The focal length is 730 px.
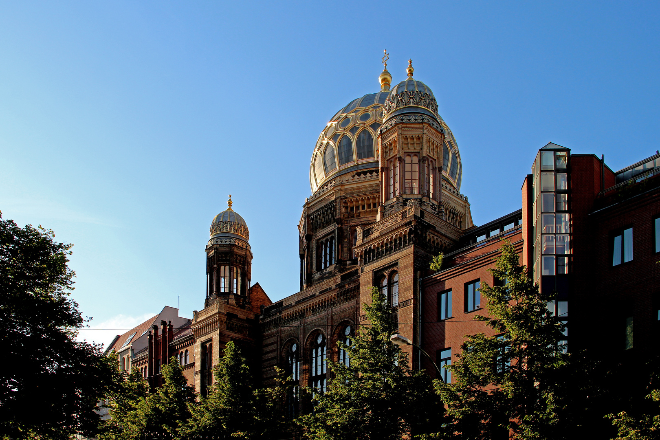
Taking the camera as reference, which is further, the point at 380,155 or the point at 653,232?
the point at 380,155

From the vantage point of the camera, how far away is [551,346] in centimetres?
2381

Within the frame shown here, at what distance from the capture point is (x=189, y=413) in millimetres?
42250

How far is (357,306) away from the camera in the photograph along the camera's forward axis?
4050cm

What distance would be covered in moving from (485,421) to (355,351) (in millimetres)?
6364

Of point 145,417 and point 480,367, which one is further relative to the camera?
point 145,417

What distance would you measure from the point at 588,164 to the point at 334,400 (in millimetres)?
13734

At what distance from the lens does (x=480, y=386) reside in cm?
2402

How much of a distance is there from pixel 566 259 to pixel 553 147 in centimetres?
459

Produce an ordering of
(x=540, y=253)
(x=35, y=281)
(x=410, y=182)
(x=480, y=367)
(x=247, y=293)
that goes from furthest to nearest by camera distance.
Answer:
(x=247, y=293) → (x=410, y=182) → (x=35, y=281) → (x=540, y=253) → (x=480, y=367)

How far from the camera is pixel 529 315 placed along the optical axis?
75.7 ft

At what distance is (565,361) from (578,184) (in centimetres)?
922

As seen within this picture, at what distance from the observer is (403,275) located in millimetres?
36156

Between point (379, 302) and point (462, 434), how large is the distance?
295 inches

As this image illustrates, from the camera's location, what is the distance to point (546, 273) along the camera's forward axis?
27453 millimetres

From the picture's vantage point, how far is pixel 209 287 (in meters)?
53.3

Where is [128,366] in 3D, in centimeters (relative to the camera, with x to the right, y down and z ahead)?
(-1986, 1444, 7181)

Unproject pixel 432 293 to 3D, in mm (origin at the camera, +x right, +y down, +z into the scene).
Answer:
(4856, 3480, 34656)

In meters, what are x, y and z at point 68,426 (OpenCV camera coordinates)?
(-11.61, 9.15, 32.31)

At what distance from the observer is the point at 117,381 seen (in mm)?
38031

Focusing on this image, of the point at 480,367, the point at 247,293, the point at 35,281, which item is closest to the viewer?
the point at 480,367

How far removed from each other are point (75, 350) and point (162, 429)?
12.1m

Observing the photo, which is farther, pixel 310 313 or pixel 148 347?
pixel 148 347
